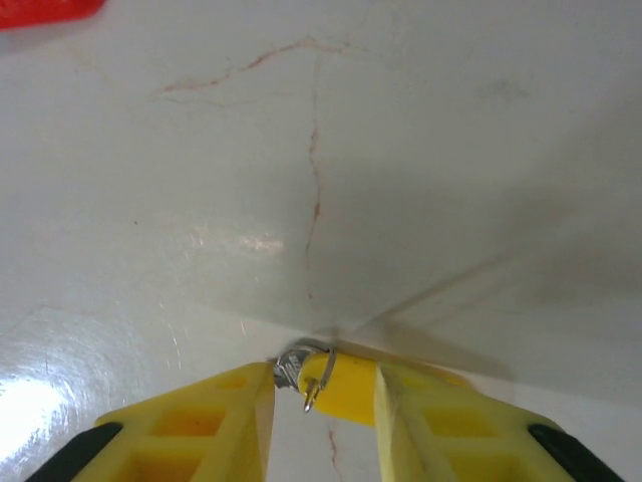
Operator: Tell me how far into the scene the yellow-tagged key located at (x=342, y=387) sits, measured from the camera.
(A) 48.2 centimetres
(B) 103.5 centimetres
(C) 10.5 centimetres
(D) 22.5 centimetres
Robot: C
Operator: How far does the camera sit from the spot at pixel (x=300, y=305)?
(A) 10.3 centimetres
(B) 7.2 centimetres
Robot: A
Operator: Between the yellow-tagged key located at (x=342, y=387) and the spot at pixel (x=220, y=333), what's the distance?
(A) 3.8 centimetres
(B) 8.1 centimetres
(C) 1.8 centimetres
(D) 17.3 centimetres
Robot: A
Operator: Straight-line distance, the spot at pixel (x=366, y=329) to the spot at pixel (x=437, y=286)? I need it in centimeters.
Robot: 2.2 centimetres
